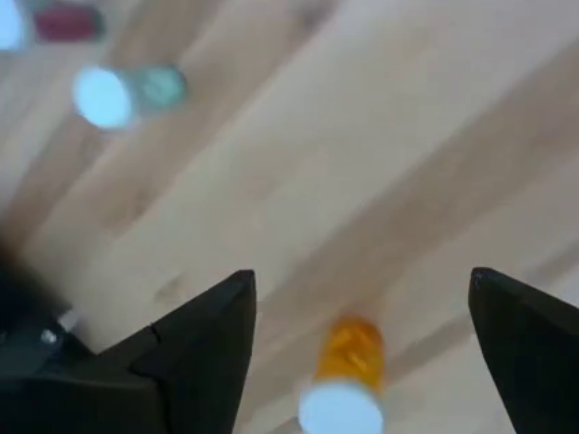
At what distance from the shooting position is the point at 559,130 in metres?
0.214

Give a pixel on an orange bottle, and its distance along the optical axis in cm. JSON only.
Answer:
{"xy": [342, 371], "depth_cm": 23.7}

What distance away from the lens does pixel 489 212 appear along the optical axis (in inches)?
9.34

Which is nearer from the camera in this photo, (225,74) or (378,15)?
(378,15)

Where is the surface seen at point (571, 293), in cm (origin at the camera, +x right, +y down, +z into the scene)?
(16.2, 4.4, 24.2)

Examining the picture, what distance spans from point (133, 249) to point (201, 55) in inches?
5.38

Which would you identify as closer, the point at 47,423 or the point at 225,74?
the point at 47,423

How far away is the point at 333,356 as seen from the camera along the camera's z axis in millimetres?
259

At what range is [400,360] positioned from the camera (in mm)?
285

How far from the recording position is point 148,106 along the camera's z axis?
226 millimetres

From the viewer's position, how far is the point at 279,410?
0.324 metres

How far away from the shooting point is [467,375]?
278 mm

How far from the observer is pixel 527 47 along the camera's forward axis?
0.204 m

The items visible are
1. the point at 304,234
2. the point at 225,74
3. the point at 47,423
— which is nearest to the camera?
the point at 47,423

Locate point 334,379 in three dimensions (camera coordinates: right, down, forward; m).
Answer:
(0.024, 0.084, 0.229)

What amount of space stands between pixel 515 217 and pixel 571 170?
3.7 centimetres

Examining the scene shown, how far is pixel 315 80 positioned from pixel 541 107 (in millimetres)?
116

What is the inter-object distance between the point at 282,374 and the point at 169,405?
263mm
